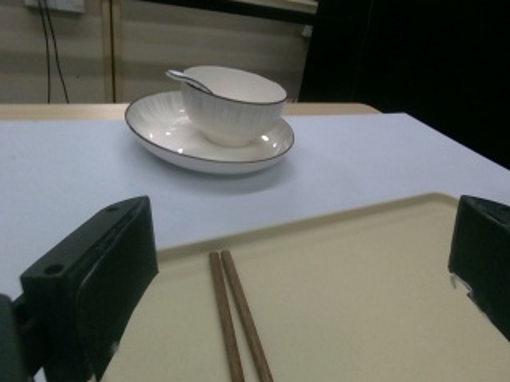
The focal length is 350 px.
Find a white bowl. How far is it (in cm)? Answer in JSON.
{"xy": [234, 114], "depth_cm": 33.3}
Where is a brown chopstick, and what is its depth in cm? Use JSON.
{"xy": [218, 277], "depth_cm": 22.6}
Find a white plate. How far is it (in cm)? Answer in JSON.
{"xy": [159, 122], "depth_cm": 39.6}
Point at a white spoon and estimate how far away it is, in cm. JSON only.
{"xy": [175, 74], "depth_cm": 31.9}
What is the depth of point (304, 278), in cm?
24.7
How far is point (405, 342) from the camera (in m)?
0.22
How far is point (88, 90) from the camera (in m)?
1.41
